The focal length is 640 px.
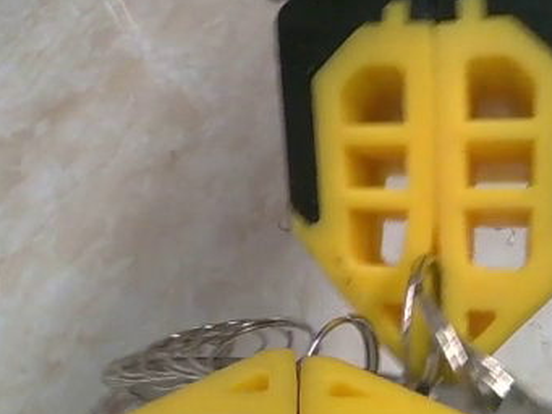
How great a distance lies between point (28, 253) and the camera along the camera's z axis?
16.55 inches

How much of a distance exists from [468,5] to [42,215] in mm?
394

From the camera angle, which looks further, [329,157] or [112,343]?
[112,343]

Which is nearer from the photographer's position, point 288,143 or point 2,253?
point 288,143

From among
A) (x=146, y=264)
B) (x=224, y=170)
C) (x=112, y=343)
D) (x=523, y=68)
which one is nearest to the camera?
(x=523, y=68)

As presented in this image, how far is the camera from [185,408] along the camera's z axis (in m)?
0.077

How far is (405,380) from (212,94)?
377 mm

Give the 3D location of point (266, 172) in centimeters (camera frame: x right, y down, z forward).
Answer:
(-0.6, -2.2, 40.4)

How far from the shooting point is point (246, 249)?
37.3cm

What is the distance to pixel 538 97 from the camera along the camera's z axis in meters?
0.093

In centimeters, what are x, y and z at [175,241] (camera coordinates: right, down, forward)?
(-6.0, 2.1, 39.1)

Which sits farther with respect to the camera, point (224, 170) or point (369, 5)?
point (224, 170)

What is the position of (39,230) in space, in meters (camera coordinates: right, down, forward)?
(-0.157, 0.015, 0.430)

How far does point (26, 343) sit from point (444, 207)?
333 mm

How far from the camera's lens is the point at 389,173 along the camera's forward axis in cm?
11.7

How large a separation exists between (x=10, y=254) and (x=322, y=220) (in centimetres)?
36.4

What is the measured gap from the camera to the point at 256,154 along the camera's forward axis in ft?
1.364

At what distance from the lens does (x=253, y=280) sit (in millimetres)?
359

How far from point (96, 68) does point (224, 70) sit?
0.396 ft

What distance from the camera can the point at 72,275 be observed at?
398 millimetres

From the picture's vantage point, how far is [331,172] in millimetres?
107

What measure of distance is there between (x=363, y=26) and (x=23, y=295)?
35.4 centimetres

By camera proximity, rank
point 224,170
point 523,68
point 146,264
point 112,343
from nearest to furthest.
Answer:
point 523,68
point 112,343
point 146,264
point 224,170
